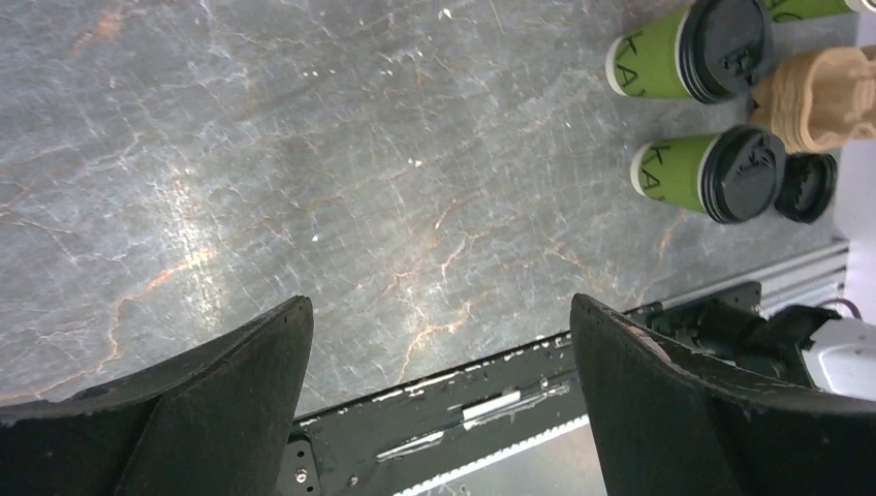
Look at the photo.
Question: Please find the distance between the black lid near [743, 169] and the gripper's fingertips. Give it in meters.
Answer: 0.369

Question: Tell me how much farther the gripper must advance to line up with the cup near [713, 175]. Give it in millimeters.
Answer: 213

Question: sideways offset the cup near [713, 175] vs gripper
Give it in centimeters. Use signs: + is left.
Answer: -23.7

